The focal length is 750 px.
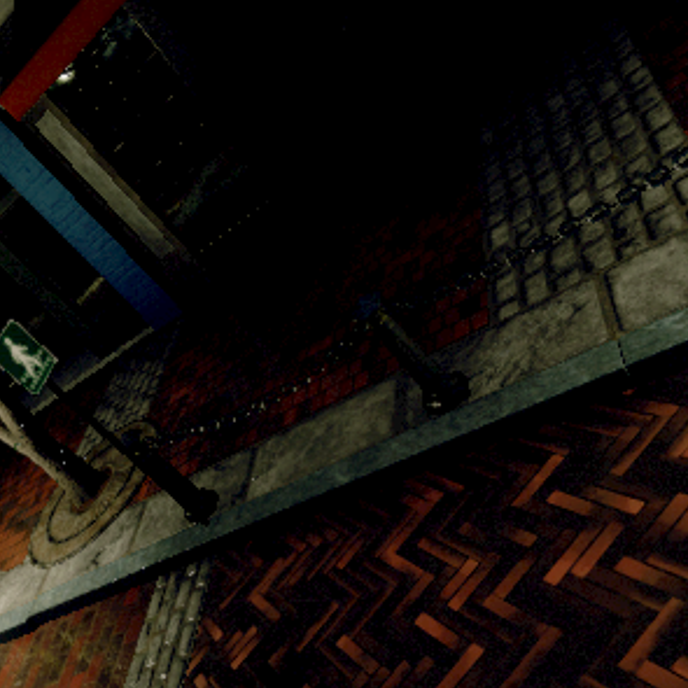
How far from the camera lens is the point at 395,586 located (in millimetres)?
3928

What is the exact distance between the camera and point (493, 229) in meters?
5.87

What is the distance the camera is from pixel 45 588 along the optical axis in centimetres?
608

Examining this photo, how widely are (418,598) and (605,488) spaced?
1.01 m

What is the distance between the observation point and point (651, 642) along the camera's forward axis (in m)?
2.97

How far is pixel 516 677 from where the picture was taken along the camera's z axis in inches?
124

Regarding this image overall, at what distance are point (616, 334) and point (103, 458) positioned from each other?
5161mm

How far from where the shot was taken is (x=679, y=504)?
11.1ft

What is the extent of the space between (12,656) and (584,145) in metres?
6.03

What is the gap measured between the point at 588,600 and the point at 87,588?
156 inches

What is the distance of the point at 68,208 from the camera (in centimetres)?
854

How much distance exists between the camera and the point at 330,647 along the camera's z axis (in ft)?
12.6

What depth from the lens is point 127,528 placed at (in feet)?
19.6

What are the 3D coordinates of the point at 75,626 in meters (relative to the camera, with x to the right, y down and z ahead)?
(-2.19, 2.32, 5.55)

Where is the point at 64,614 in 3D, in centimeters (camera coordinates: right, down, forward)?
(-238, 232, 579)

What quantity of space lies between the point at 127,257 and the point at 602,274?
5824 mm

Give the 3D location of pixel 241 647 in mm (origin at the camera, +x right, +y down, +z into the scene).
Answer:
(-613, 1836, 4240)
